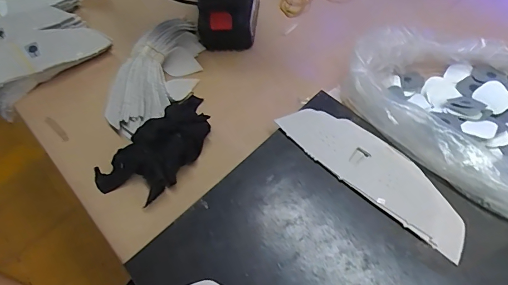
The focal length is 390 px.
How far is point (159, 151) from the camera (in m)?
0.443
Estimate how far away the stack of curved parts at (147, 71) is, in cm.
53.3
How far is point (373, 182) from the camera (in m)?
0.418
